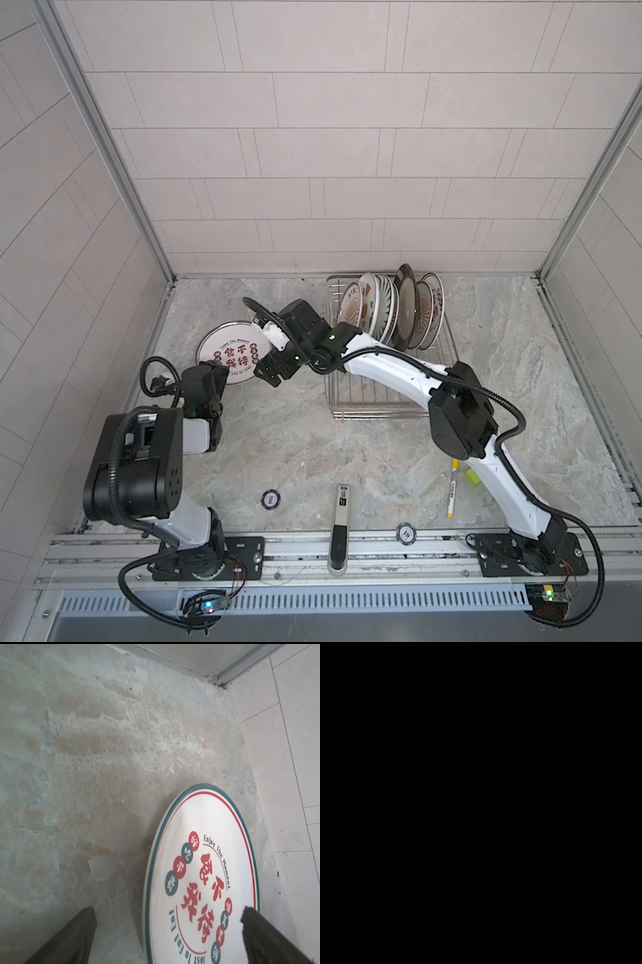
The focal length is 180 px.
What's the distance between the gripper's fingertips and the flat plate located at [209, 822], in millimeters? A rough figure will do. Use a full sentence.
The straight-line distance between the gripper tips and the flat plate located at [209, 822] is 119mm.
